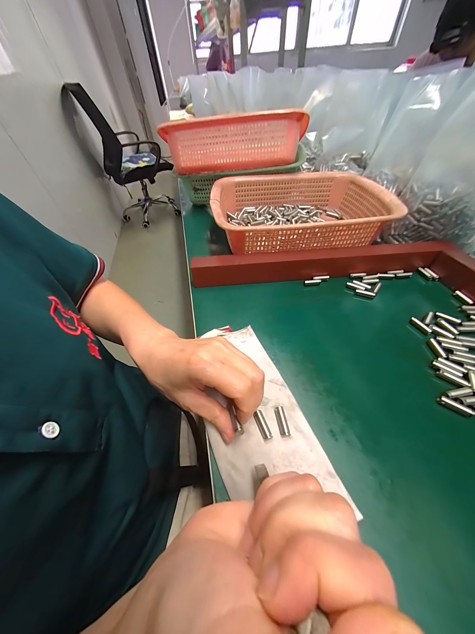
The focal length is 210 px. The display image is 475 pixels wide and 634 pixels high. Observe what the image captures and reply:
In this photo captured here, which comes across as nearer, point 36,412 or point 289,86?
point 36,412

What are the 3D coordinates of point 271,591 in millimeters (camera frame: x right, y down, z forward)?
(11, 87, 67)

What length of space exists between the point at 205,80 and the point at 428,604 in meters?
1.351

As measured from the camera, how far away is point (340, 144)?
17.23 inches

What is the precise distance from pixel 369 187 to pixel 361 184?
0.022 metres

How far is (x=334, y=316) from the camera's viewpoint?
52.1 cm

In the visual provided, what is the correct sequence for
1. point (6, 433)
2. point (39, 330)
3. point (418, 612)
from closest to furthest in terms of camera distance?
point (6, 433) < point (39, 330) < point (418, 612)

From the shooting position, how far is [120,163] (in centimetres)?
177.0

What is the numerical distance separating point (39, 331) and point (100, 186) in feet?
8.494

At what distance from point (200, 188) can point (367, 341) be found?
0.525m

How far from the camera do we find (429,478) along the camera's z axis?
430mm

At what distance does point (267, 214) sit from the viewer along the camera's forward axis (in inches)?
16.12

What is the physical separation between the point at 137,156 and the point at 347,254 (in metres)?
2.602

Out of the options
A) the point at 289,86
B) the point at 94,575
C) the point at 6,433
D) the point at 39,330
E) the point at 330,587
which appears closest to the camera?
the point at 330,587

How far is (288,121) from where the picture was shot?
1.254 feet

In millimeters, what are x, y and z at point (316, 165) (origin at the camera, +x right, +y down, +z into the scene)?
(178, -340, 475)

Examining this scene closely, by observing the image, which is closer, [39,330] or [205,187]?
[39,330]

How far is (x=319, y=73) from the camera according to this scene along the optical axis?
0.530 m

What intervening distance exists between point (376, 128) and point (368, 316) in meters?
0.358

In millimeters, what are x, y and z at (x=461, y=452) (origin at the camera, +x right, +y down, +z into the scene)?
(444, 269, 419)

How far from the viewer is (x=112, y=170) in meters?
1.838

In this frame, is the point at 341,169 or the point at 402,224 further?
the point at 341,169

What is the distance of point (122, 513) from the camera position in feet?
0.666
